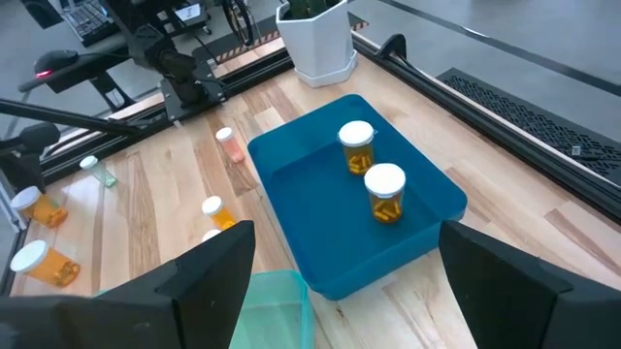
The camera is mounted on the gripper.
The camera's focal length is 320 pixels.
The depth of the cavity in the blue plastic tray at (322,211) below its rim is 6.5cm.
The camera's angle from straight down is 45 deg.
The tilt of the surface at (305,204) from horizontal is 1 deg.
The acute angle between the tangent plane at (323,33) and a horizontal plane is 81 deg.
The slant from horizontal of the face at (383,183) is 5 deg.
